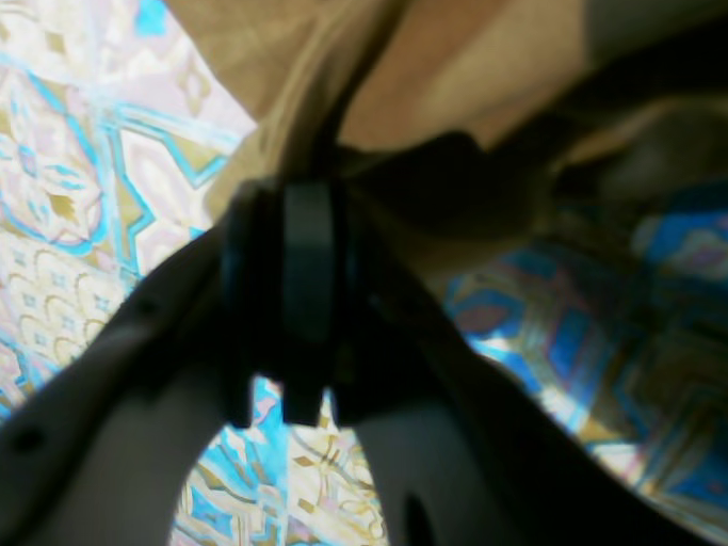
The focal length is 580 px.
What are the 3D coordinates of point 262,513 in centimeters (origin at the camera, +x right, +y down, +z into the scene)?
(-5.1, 11.9, 28.7)

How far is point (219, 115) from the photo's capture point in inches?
6.84

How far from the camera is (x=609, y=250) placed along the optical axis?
0.146 metres

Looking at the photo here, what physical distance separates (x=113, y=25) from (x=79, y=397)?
0.150 m

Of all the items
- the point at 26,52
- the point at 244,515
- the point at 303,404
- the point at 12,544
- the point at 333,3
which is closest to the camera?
the point at 12,544

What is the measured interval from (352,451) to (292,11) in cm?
16.0

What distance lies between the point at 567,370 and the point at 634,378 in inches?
0.64

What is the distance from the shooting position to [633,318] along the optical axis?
153 mm

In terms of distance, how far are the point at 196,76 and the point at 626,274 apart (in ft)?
0.428

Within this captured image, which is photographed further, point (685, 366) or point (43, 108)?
point (43, 108)

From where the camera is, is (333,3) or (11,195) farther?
(11,195)

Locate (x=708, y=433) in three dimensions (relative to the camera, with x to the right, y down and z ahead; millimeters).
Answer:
(87, 41, 159)

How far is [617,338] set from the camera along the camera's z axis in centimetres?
15.7

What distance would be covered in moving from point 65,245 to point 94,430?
218mm

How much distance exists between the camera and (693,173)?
0.117 metres

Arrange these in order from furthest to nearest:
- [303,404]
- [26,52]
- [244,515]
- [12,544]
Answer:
[244,515], [26,52], [303,404], [12,544]

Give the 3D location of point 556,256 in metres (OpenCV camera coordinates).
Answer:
(0.048, -0.004, 0.152)

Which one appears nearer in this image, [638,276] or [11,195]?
[638,276]

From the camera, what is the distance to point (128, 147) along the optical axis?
198mm

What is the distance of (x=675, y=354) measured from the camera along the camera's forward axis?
0.499ft

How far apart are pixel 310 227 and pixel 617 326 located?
0.321 ft

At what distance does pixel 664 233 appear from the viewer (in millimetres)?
139

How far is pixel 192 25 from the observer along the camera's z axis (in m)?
0.158
